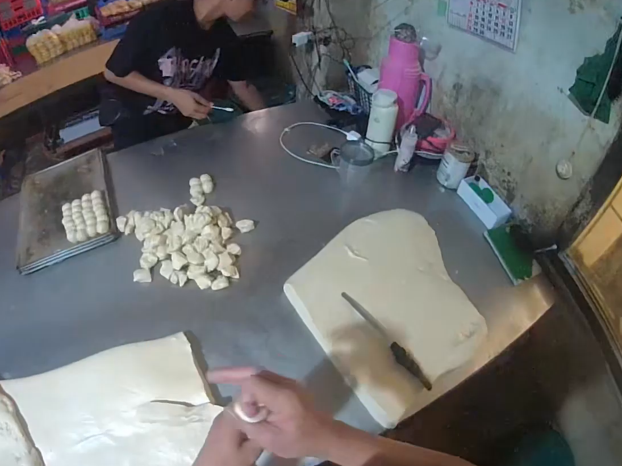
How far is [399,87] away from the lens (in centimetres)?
110.4

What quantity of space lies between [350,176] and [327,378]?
58.6 cm

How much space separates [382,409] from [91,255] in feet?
2.702

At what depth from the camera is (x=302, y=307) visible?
2.591 feet

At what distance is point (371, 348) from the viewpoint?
2.370 feet

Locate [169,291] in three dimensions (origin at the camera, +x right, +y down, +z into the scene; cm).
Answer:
(-34.4, 14.1, 79.5)

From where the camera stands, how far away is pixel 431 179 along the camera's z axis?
114.8 cm

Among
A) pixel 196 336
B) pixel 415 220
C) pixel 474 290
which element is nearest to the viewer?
pixel 196 336

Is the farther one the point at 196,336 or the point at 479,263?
the point at 479,263

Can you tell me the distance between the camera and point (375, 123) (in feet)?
3.696

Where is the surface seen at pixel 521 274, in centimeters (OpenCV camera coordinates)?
(66.8, 10.6, 94.5)

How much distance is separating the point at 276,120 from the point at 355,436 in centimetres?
118.9

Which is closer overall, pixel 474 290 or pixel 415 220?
pixel 474 290

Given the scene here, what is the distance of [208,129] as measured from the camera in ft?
4.079

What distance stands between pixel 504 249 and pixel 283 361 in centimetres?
78.3

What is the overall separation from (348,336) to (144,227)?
591 mm

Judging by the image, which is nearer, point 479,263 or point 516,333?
point 516,333

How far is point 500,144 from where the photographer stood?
41.65 inches

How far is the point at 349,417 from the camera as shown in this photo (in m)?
0.658

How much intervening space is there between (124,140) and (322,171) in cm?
75.6

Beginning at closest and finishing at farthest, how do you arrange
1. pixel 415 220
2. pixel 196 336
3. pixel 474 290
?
1. pixel 196 336
2. pixel 474 290
3. pixel 415 220

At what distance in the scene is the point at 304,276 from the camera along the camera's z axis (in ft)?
2.762

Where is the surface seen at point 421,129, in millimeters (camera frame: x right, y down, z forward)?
(389, -350, 1118)
